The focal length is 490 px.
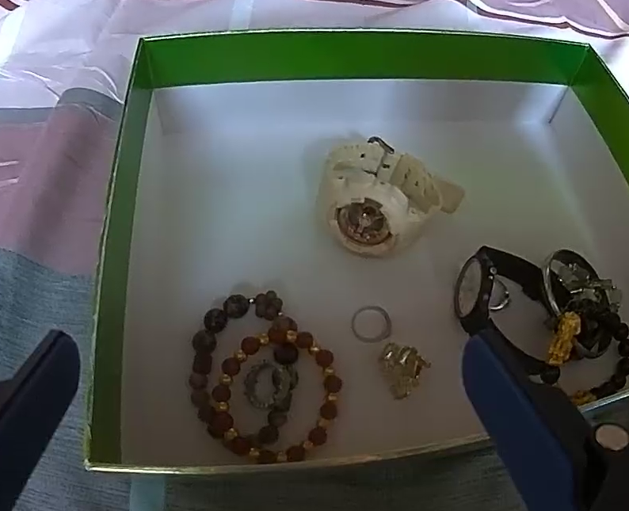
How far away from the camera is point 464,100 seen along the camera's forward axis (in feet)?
0.922

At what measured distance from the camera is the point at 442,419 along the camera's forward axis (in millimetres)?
209

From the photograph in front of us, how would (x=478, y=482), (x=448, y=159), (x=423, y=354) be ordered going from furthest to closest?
1. (x=448, y=159)
2. (x=423, y=354)
3. (x=478, y=482)

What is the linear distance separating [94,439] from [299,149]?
0.652 feet

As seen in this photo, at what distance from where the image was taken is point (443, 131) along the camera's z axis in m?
0.295

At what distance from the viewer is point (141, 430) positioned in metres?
0.194

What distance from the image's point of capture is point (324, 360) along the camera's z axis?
21.3cm

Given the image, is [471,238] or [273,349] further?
[471,238]

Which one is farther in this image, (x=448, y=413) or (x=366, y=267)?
(x=366, y=267)

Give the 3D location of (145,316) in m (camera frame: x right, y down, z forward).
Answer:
(-0.078, 0.030, 0.218)

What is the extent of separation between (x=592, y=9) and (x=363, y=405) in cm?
47.5

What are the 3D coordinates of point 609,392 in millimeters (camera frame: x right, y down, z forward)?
(152, 74, 211)

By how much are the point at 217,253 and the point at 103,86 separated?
14.4cm

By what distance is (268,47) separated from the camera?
234 millimetres

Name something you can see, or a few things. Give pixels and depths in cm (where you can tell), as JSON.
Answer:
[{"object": "small gold-coloured trinket", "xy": [403, 367], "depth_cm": 20.7}, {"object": "cream-white plastic wristwatch", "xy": [371, 202], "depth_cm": 22.1}, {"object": "white floor", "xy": [236, 209], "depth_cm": 25.6}, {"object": "plain silver ring", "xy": [371, 325]}]

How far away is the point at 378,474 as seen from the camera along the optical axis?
0.196 m

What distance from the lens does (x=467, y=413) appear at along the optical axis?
21.0cm

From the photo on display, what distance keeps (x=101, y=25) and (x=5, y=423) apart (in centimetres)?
36.3
